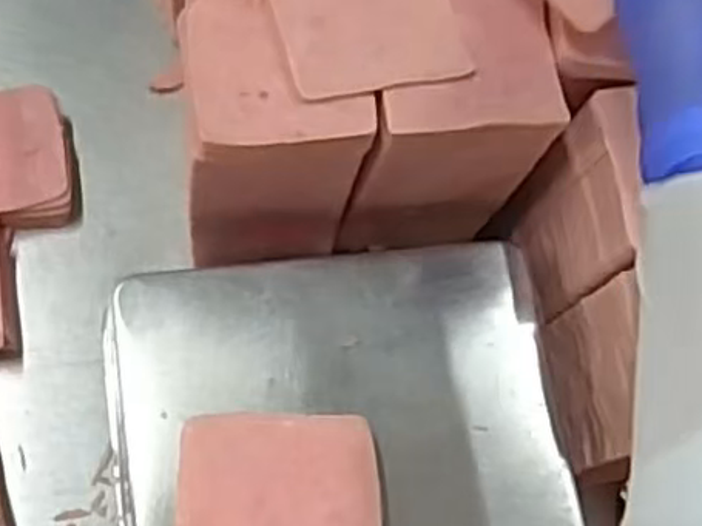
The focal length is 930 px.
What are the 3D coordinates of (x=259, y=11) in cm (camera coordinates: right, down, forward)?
(-4.7, -12.5, 47.2)

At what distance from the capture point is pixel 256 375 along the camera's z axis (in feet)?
1.550

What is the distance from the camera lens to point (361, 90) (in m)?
0.468

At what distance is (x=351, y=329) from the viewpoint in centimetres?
48.8

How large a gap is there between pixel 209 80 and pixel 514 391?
0.728 feet

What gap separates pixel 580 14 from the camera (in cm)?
46.9

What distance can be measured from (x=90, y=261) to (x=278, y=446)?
24.3 cm

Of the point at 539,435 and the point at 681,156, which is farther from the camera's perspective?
the point at 539,435

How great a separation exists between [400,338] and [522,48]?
0.157m

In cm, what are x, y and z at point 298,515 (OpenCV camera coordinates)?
(-2.5, 11.7, 42.4)

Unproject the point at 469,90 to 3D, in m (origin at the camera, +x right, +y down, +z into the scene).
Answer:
(0.056, -0.084, 0.477)

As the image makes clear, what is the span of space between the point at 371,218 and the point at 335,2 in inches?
5.53

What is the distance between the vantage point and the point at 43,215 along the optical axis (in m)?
0.605

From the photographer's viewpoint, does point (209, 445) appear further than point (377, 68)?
No

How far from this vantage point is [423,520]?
1.521 ft

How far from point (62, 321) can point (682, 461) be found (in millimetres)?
396

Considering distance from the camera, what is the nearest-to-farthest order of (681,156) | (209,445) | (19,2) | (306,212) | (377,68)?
(681,156), (209,445), (377,68), (306,212), (19,2)

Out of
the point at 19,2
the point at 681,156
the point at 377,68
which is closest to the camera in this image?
the point at 681,156

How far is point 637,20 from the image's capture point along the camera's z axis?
391mm

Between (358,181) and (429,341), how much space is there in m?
0.094

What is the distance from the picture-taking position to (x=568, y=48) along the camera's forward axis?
1.614ft

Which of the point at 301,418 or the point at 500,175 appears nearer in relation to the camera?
the point at 301,418

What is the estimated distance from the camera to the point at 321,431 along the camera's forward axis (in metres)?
0.439
